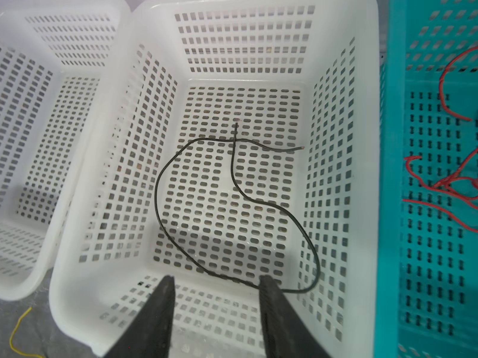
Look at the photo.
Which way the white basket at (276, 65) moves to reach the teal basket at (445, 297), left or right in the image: right.
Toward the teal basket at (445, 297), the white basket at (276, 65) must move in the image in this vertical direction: down.
